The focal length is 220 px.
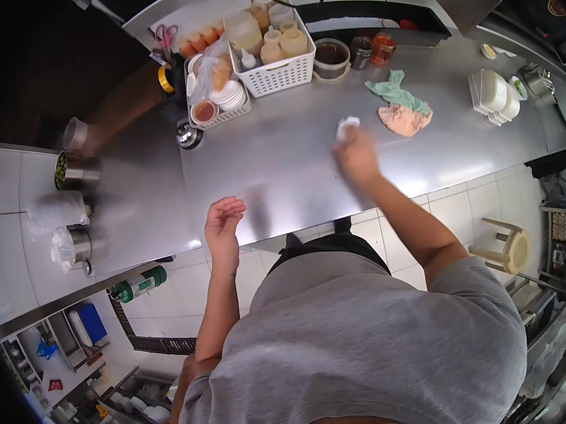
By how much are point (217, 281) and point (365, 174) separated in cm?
34.7

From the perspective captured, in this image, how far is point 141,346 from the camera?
167.1 cm

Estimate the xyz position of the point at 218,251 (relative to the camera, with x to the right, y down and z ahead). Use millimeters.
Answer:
(-111, 66, 353)

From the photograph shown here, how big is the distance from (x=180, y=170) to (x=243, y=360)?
527mm

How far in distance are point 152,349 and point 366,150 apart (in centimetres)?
258.0

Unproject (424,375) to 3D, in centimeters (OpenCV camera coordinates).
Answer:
(10.9, 13.2, 10.8)

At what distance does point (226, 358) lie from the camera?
186 millimetres

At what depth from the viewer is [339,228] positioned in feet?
4.324

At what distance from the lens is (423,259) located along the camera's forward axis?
33.2cm

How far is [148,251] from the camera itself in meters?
0.618

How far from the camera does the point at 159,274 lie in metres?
1.277

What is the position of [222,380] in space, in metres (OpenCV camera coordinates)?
(-0.070, 0.176, 0.171)

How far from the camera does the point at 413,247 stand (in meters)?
0.347

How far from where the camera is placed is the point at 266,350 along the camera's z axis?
180 millimetres

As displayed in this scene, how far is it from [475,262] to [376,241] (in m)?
1.159

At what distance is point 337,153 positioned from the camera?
46.7 centimetres

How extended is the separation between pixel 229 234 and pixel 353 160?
0.282 meters

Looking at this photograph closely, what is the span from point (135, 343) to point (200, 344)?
2.369 m
